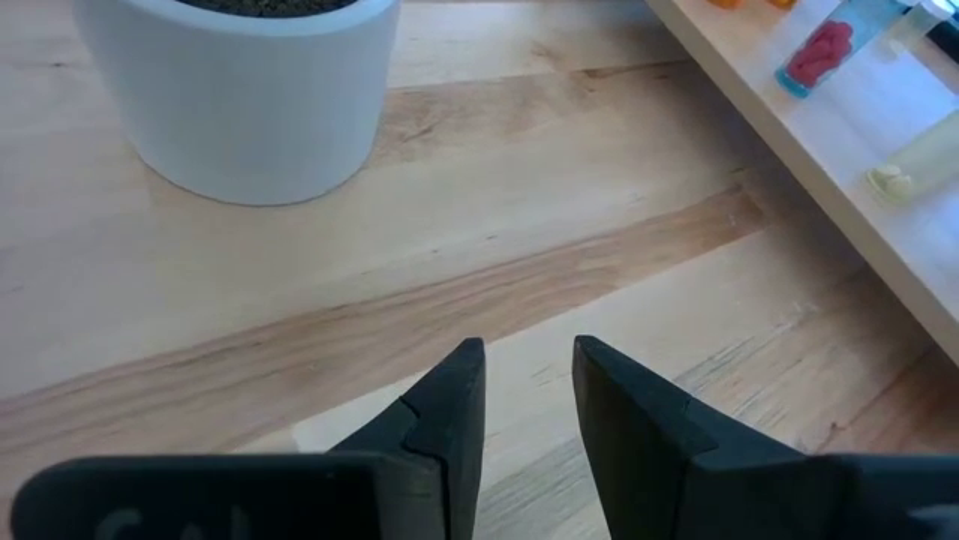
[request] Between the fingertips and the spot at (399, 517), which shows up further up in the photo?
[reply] The fingertips.
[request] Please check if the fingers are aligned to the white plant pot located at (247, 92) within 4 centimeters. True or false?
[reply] False.
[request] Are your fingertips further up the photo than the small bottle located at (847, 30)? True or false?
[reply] False.
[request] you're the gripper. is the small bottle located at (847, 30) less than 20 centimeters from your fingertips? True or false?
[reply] False.
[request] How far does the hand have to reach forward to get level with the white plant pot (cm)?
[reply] 4.3 centimeters.
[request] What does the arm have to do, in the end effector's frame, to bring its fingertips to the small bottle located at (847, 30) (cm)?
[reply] Right: 16.6 centimeters; up: 8.7 centimeters; forward: 16.4 centimeters.
